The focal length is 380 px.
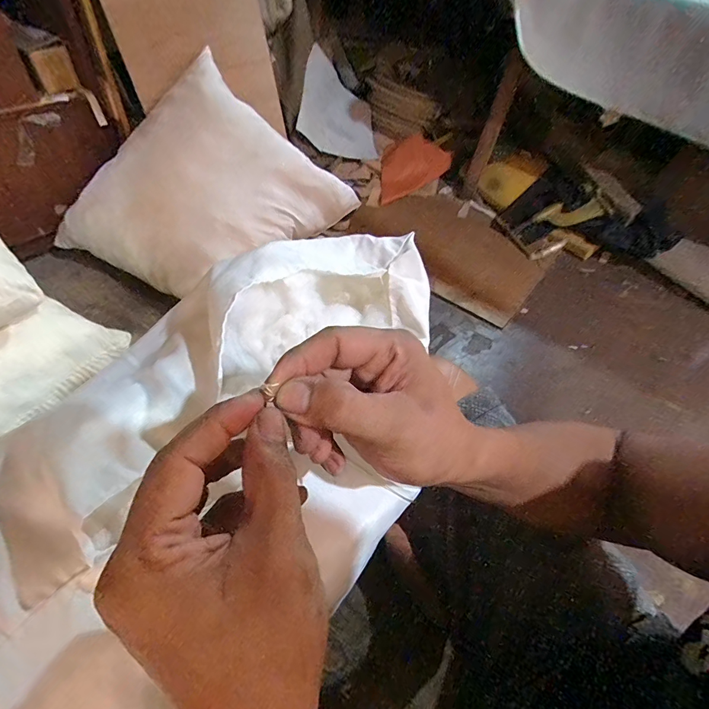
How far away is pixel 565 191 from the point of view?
1.59 meters

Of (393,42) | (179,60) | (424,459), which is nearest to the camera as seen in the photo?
(424,459)

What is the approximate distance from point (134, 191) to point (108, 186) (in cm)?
6.3

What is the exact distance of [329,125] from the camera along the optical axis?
1.74 metres

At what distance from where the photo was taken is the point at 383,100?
6.118 ft

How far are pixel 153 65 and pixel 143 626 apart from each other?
1488 mm

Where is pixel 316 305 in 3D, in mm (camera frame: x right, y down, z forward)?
(-32, -41, 318)

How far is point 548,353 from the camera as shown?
1172 millimetres

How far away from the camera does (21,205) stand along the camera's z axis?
1.04m

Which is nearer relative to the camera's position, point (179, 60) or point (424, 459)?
point (424, 459)

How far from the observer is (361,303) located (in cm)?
40.1

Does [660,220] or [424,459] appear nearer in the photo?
[424,459]

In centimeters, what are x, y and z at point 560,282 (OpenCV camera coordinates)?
(76.0, -26.6, 141.5)

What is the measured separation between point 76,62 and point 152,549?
1.32m

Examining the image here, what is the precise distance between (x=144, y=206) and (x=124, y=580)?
1.11 m

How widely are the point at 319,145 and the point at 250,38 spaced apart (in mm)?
441

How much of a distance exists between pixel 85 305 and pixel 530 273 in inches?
57.83

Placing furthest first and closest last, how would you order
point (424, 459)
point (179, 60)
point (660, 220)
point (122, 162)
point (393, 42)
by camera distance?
point (393, 42) → point (660, 220) → point (179, 60) → point (122, 162) → point (424, 459)

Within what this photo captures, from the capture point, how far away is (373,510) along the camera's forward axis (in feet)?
0.87

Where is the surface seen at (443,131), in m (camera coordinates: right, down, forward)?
(0.390, -0.972, 1.677)

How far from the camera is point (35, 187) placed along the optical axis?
1044 mm

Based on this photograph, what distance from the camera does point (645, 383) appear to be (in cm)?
108.3

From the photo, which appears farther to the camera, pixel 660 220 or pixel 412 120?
pixel 412 120
